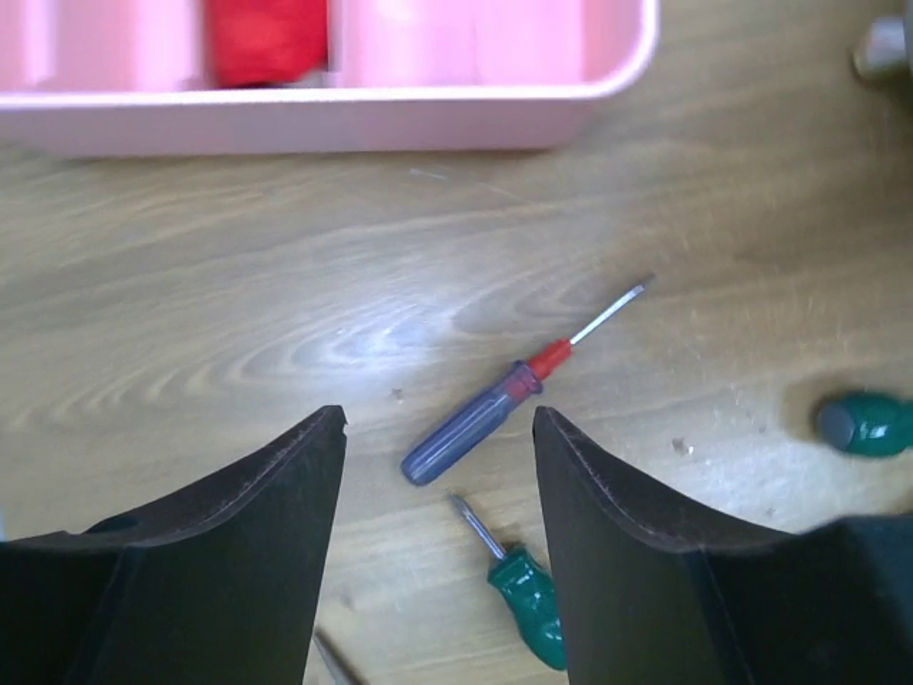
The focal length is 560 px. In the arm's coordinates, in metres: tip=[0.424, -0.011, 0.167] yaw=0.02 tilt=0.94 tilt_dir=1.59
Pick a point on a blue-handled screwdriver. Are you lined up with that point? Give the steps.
Blue-handled screwdriver: pixel (480, 417)
Spot straight below the gripper: (446, 403)
Offset right in the image ≈ 0.016 m
Offset up in the image ≈ -0.007 m
Image right, in the arm's axes = (cos(yaw), sin(yaw)) = (cos(0.02), sin(0.02)) = (1.000, 0.020)
Image up, in the arm's axes = (-sin(yaw), cos(yaw)) = (-0.020, 1.000)
Move = offset right × image right + offset up × image up = 0.016 × (1.000, 0.020) + (-0.007) × (-0.020, 1.000) = (0.016, -0.007) m
New position = tip + move = (0.424, -0.011) + (0.016, -0.007) = (0.440, -0.018) m
Distance to move = √(0.016² + (-0.007)²) = 0.017 m
Lined up (within 0.02 m)? 0.017 < 0.02, so yes
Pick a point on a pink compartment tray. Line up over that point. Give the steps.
Pink compartment tray: pixel (103, 77)
Spot straight below the gripper: (446, 403)
Offset right in the image ≈ -0.163 m
Offset up in the image ≈ 0.155 m
Image right, in the arm's axes = (cos(yaw), sin(yaw)) = (cos(0.02), sin(0.02)) = (1.000, 0.020)
Image up, in the arm's axes = (-sin(yaw), cos(yaw)) = (-0.020, 1.000)
Move = offset right × image right + offset up × image up = -0.163 × (1.000, 0.020) + 0.155 × (-0.020, 1.000) = (-0.166, 0.152) m
New position = tip + move = (0.424, -0.011) + (-0.166, 0.152) = (0.258, 0.141) m
Distance to move = √((-0.166)² + 0.152²) = 0.225 m
Lined up already (within 0.02 m)? 0.225 ≥ 0.02, so no
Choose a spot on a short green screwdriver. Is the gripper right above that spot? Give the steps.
Short green screwdriver: pixel (521, 581)
Spot straight below the gripper: (446, 403)
Offset right in the image ≈ 0.035 m
Offset up in the image ≈ -0.086 m
Image right, in the arm's axes = (cos(yaw), sin(yaw)) = (cos(0.02), sin(0.02)) = (1.000, 0.020)
Image up, in the arm's axes = (-sin(yaw), cos(yaw)) = (-0.020, 1.000)
Move = offset right × image right + offset up × image up = 0.035 × (1.000, 0.020) + (-0.086) × (-0.020, 1.000) = (0.037, -0.085) m
New position = tip + move = (0.424, -0.011) + (0.037, -0.085) = (0.461, -0.096) m
Distance to move = √(0.037² + (-0.085)²) = 0.093 m
Lined up (within 0.02 m)? 0.093 ≥ 0.02, so no
